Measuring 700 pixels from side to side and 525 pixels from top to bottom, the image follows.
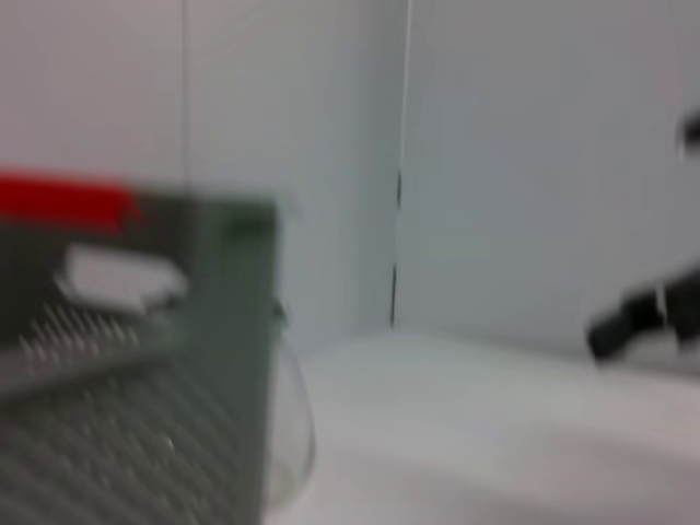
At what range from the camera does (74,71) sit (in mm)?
470

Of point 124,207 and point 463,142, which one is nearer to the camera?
point 124,207

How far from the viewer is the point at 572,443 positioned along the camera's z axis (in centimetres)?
54.2

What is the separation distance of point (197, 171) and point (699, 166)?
54.5cm

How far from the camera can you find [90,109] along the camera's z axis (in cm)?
48.3

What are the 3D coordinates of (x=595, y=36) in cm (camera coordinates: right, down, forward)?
(28.9, -26.6, 77.2)

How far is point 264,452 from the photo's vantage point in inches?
10.54

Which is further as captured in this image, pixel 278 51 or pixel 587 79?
pixel 587 79

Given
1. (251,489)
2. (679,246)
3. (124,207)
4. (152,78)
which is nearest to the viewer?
(251,489)

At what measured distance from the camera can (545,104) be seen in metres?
0.806

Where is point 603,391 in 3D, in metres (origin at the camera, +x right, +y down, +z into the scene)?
(0.260, 0.124, 0.674)

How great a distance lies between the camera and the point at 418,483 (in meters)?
0.461

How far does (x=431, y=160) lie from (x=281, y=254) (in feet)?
0.942

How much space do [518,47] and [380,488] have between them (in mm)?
581

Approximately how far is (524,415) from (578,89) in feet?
1.333

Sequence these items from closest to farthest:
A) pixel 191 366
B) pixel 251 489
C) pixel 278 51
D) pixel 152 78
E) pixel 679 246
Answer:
pixel 191 366, pixel 251 489, pixel 152 78, pixel 278 51, pixel 679 246

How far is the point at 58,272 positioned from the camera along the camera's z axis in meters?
0.369

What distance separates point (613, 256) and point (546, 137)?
0.163 m

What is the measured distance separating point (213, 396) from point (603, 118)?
682 millimetres

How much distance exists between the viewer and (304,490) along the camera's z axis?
0.443 meters

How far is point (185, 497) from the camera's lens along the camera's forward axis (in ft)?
0.740

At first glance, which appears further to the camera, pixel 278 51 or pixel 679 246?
pixel 679 246

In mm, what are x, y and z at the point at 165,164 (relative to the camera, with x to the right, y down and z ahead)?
(-146, -85, 549)
